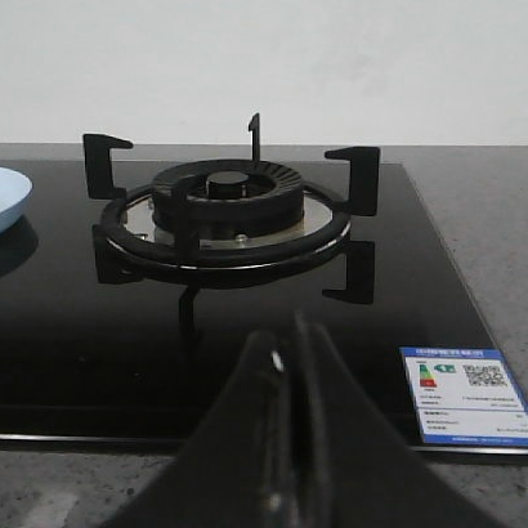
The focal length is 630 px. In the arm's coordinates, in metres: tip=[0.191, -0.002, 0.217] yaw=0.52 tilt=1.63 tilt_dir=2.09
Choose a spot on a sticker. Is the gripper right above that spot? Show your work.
Sticker: pixel (471, 397)
Where the gripper would land: below the picture
Offset right in the picture ≈ 0.073 m
Offset up in the picture ≈ 0.130 m
Picture right, in the arm's axes = (cos(yaw), sin(yaw)) = (cos(0.52), sin(0.52)) = (0.868, 0.497)
Picture up, in the arm's axes = (-sin(yaw), cos(yaw)) = (-0.497, 0.868)
Move = offset right × picture right + offset up × picture up = 0.073 × (0.868, 0.497) + 0.130 × (-0.497, 0.868) = (-0.001, 0.149) m
New position = tip + move = (0.191, -0.002) + (-0.001, 0.149) = (0.190, 0.147) m
Distance to move = √((-0.001)² + 0.149²) = 0.149 m
Lined up (within 0.02 m)? 0.149 ≥ 0.02, so no
